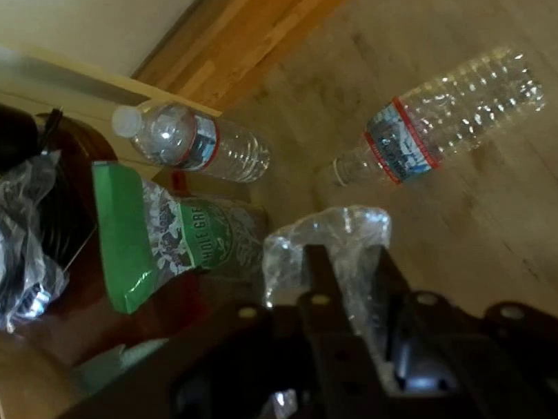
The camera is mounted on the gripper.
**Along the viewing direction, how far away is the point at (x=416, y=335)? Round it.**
Around 12 centimetres.

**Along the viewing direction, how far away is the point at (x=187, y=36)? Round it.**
Around 199 centimetres.

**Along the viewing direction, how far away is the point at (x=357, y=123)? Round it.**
Around 54 centimetres.

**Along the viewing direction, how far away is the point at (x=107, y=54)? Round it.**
Around 199 centimetres.

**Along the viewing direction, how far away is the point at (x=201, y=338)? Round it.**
Around 11 centimetres.

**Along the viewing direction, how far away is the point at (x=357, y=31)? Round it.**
Around 55 centimetres.

